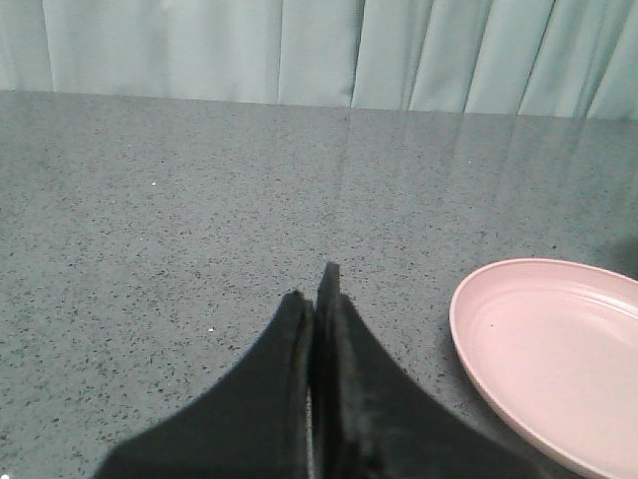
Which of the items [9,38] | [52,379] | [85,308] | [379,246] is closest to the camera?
[52,379]

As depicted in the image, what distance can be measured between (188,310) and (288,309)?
0.258 m

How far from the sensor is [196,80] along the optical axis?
0.729m

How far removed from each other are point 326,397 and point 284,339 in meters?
0.013

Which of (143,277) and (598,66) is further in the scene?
(598,66)

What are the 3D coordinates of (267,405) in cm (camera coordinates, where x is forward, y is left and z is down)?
(7.2, 0.7, 2.3)

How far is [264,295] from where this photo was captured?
373 mm

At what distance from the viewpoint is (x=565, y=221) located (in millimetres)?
514

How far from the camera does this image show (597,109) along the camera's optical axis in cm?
83.7

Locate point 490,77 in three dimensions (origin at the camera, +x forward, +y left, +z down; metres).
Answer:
(0.786, -0.274, -0.258)

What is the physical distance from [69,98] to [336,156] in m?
0.390

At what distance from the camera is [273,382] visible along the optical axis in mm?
79

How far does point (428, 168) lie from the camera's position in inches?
23.55

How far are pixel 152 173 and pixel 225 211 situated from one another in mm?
112

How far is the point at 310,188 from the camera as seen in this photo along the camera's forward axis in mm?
529

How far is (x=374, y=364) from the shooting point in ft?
0.284

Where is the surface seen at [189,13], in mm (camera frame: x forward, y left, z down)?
(677, 179, -311)

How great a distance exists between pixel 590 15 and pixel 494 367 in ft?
2.199

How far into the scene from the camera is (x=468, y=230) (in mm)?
481

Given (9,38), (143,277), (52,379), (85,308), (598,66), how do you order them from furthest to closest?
(598,66)
(9,38)
(143,277)
(85,308)
(52,379)

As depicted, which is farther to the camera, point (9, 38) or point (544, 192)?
point (9, 38)

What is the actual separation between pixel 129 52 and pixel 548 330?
0.635 metres

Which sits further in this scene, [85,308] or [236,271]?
[236,271]
